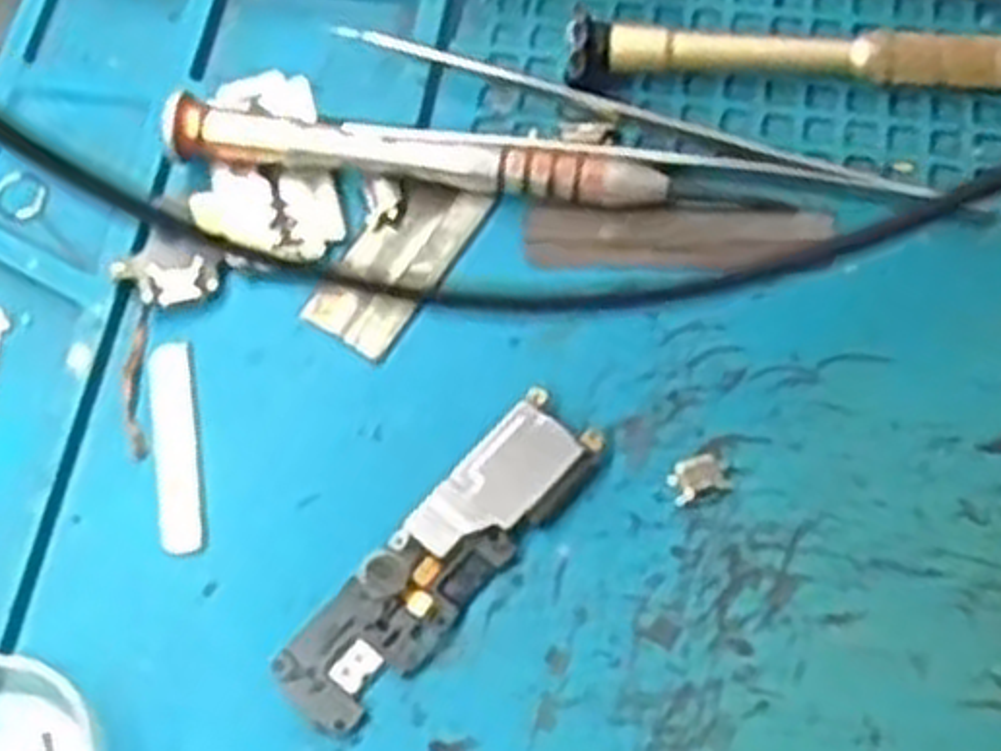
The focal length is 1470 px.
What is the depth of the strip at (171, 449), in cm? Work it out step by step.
Opposite edges: (167, 342), (182, 556)
Real size: about 3.7 cm
Size in pixels = sqrt((182 - 167)^2 + (556 - 342)^2) = 215 px
Depth = focal length * real size / size in pixels = 1470 * 3.7 / 215 = 25.3 cm
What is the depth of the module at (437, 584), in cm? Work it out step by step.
Opposite edges: (566, 426), (299, 715)
Real size: about 6.5 cm
Size in pixels = sqrt((566 - 299)^2 + (715 - 426)^2) = 393 px
Depth = focal length * real size / size in pixels = 1470 * 6.5 / 393 = 24.3 cm
